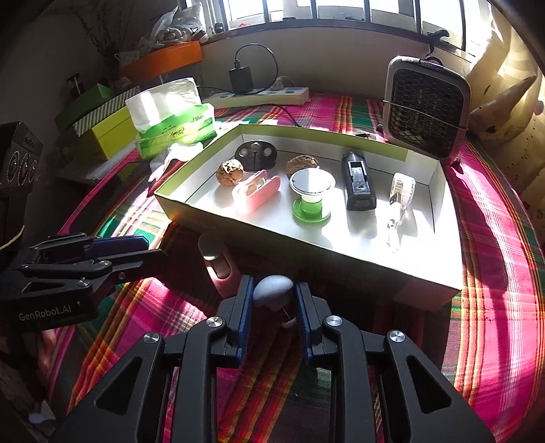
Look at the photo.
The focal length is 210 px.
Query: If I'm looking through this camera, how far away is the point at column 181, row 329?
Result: 12.3 centimeters
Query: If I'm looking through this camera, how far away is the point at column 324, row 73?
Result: 43.3 centimeters
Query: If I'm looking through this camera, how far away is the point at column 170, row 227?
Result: 18.7 centimeters
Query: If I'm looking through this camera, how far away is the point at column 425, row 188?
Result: 17.6 centimeters
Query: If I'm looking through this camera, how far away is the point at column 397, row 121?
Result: 20.5 centimeters
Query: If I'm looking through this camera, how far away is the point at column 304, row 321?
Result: 7.9 centimeters
